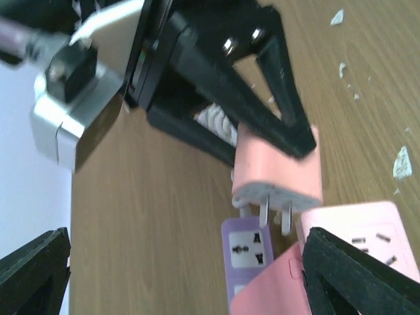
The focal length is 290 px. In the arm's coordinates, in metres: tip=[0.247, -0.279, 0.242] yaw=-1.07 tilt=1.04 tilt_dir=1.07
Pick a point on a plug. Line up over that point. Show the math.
Plug: pixel (275, 176)
Where the gripper would land: (364, 248)
Gap right in the picture ≈ 0.011 m, after correcting for the viewing angle (in raw pixels, the point is left of the landing spot)
Gap up in the picture ≈ 0.031 m
Picture right, in the arm's axes = (cos(yaw), sin(yaw)) = (cos(-1.07), sin(-1.07)) = (0.480, -0.877)
Picture up, in the arm's axes = (-sin(yaw), cos(yaw)) = (0.877, 0.480)
Move = gap right · picture right + gap up · picture up = 0.011 · (0.480, -0.877) + 0.031 · (0.877, 0.480) = (0.032, 0.005) m
New position = tip + move = (0.247, -0.279) + (0.032, 0.005) = (0.279, -0.274) m
Length of the move = √(0.032² + 0.005²) = 0.032 m
Lined up to begin with (within 0.02 m)? 0.032 ≥ 0.02, so no
